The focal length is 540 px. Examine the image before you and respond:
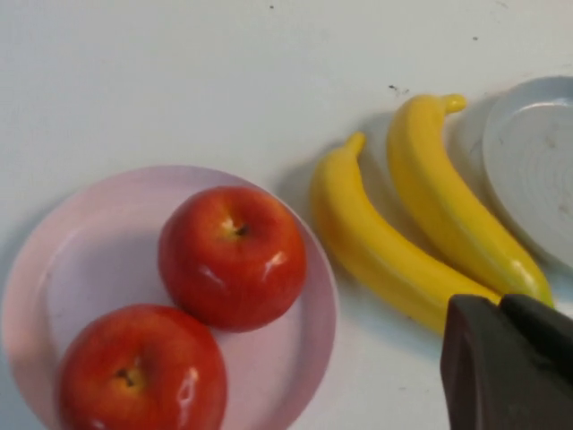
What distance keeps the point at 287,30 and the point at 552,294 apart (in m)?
0.285

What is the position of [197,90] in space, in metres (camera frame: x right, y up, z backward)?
(-0.065, 0.103, -0.410)

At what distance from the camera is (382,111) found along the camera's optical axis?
42.4cm

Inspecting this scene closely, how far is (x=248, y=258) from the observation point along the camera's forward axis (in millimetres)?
266

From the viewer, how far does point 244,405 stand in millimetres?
304

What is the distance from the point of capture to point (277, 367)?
0.316 meters

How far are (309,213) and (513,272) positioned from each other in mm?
133

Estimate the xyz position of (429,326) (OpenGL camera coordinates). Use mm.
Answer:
(87, -60, -327)

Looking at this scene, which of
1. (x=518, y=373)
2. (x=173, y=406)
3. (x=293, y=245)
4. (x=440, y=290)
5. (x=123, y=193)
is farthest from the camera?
(x=123, y=193)

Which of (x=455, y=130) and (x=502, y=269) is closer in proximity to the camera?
(x=502, y=269)

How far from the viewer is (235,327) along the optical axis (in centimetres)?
27.7

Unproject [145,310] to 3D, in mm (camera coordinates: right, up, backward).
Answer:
(-65, -39, -257)

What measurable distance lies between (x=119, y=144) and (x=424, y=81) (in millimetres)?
246

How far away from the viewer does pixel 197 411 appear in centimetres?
23.9

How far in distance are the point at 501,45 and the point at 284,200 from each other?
258mm

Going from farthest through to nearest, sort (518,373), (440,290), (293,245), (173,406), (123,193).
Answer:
(123,193) → (440,290) → (293,245) → (173,406) → (518,373)

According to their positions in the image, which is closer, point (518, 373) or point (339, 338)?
point (518, 373)

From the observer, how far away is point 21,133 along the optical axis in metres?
0.372

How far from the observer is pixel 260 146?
393 mm

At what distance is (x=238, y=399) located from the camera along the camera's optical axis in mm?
305

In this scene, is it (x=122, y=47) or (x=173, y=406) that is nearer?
(x=173, y=406)

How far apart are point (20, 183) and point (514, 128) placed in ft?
1.191

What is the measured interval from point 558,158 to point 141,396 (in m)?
0.354
